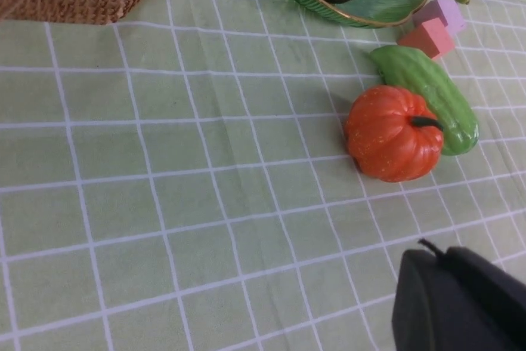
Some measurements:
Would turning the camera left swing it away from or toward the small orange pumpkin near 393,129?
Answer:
away from
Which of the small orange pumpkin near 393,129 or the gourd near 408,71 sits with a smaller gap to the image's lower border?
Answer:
the small orange pumpkin
